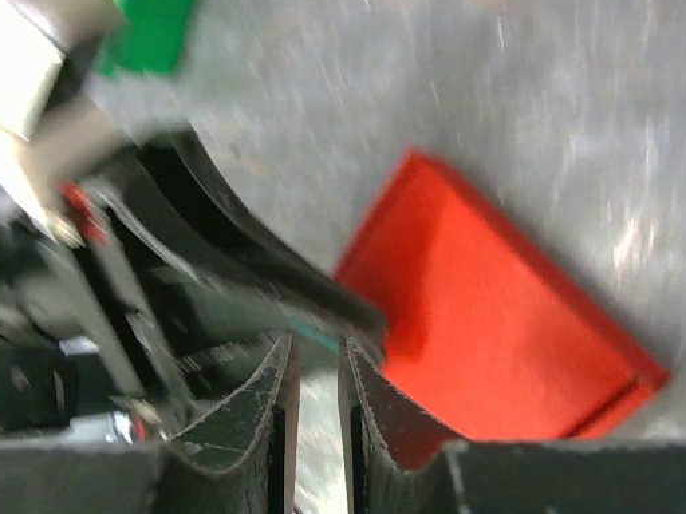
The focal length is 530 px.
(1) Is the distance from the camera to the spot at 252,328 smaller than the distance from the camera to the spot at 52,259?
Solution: no
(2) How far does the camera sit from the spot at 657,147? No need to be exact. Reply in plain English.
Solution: Close to 18 cm.
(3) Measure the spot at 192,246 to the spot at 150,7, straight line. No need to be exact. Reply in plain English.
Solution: Best guess: 31 cm.
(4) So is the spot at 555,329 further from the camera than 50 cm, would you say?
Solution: no
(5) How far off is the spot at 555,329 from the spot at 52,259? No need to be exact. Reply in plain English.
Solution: The distance is about 18 cm.
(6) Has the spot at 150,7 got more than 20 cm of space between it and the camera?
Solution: yes
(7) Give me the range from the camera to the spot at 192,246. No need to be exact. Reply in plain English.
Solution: Its depth is about 18 cm.
